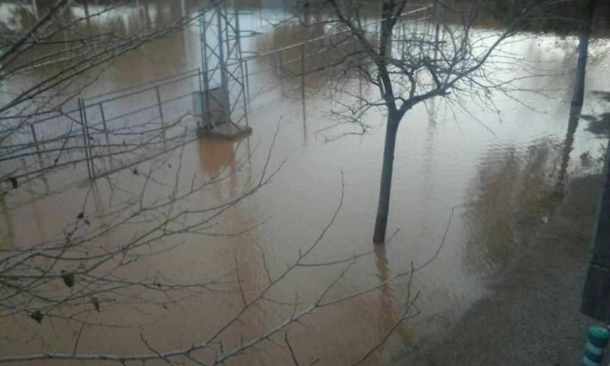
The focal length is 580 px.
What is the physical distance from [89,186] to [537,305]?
8153 mm

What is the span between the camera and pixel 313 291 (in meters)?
7.83

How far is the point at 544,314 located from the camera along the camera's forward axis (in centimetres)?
695

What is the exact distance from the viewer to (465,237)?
9188 millimetres

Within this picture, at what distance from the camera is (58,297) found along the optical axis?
454cm

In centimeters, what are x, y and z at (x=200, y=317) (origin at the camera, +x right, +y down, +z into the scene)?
(-131, 169, 732)

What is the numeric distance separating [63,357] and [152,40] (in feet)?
7.03

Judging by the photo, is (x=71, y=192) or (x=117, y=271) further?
(x=71, y=192)

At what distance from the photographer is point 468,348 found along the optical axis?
21.4 feet

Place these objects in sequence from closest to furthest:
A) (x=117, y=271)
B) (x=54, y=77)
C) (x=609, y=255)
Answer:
1. (x=609, y=255)
2. (x=54, y=77)
3. (x=117, y=271)

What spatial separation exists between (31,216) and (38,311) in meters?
7.63

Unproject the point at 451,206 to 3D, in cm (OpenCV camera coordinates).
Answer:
(257, 41, 1024)

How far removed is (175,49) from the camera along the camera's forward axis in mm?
23812

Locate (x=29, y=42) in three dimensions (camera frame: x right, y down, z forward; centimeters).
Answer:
(-166, -85, 353)

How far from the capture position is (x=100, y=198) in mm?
10719

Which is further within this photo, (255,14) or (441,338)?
(255,14)

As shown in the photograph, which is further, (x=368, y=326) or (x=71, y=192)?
(x=71, y=192)

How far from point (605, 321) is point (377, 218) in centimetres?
565

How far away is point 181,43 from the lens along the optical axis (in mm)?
24828

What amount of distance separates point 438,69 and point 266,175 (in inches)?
176

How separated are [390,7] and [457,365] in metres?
4.70

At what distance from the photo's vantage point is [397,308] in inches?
299

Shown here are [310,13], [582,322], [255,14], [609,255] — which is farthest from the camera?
[255,14]
